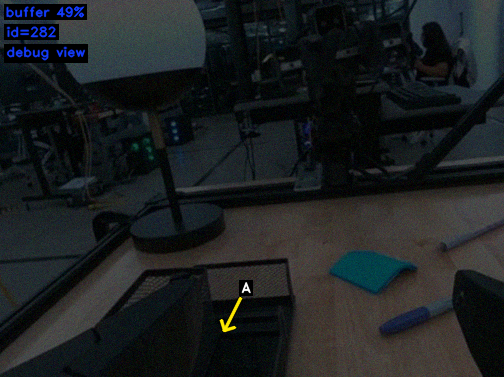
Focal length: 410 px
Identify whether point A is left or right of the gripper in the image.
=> left
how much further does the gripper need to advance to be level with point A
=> roughly 0.242 meters
